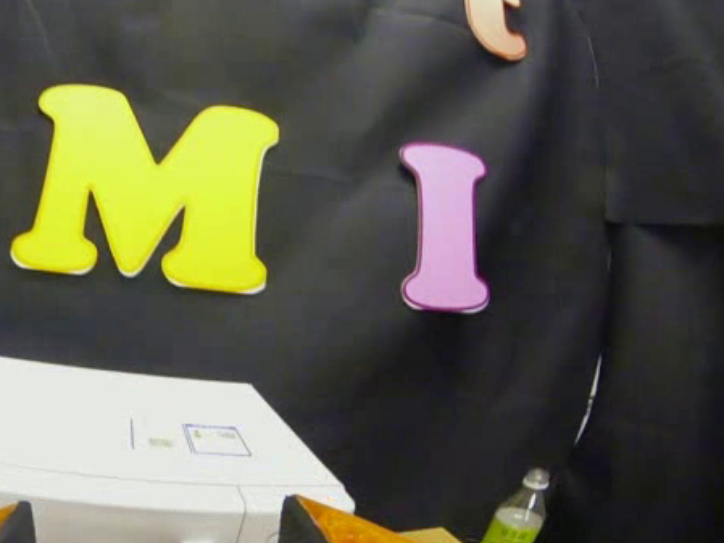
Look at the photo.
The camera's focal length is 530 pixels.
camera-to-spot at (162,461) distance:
27.3 centimeters
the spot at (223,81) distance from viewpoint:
64.4 centimeters
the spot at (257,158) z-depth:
65.5 centimeters
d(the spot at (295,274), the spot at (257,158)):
18.0 centimeters
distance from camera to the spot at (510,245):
84.1 centimeters
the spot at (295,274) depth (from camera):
66.3 centimeters
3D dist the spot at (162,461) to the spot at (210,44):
62.0 centimeters
